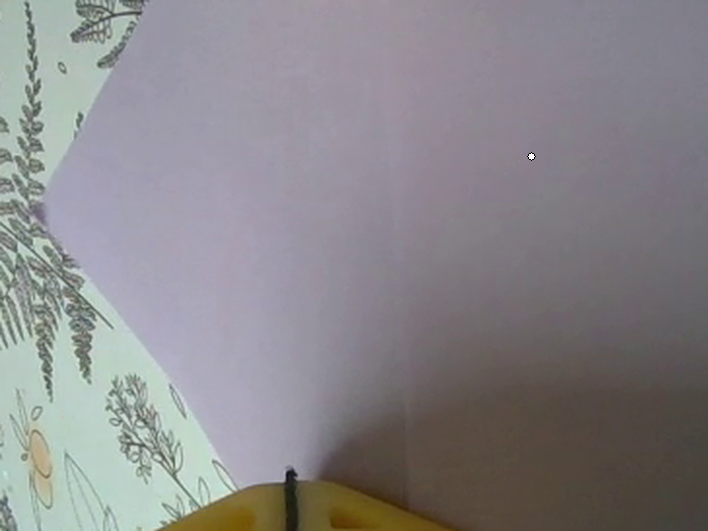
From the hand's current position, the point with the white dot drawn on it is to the right.
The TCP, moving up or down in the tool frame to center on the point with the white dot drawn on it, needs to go 5 cm up.
